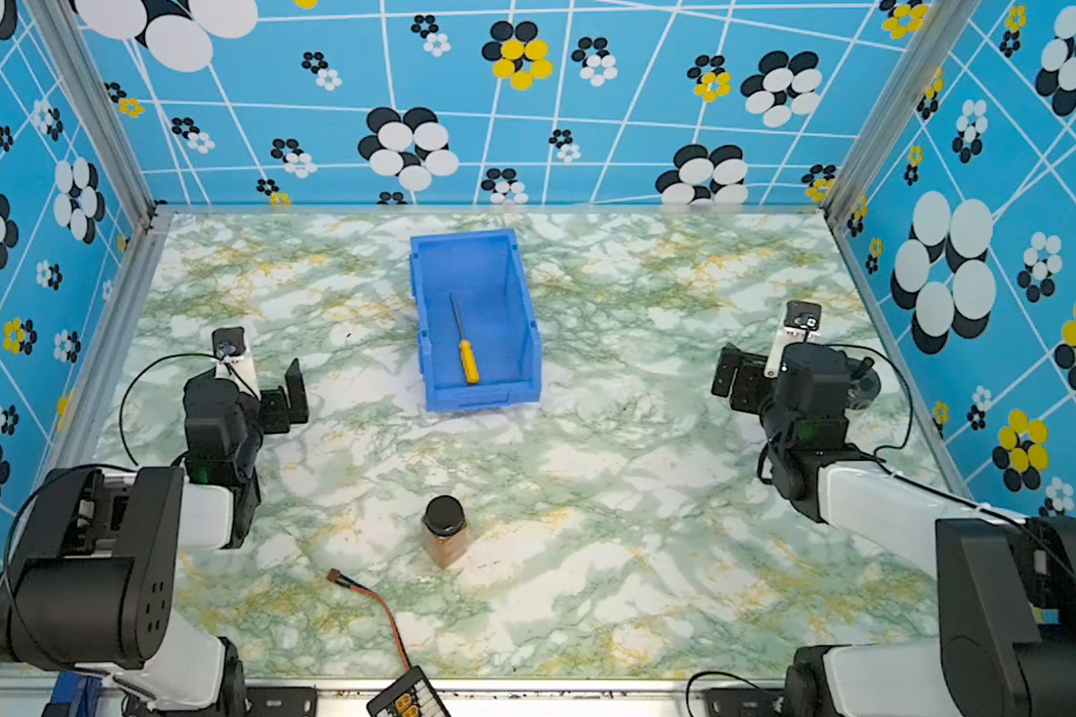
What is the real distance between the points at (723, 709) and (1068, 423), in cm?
49.8
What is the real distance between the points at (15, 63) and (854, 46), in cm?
112.7
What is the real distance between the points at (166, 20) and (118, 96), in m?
0.161
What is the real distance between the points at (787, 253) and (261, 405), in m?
0.852
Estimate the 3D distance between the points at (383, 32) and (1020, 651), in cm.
92.1
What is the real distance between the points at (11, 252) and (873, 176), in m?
1.257
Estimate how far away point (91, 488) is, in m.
0.529
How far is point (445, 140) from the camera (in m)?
1.170
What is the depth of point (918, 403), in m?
1.040
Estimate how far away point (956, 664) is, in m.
0.467
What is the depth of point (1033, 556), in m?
0.482
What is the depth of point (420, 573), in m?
0.853
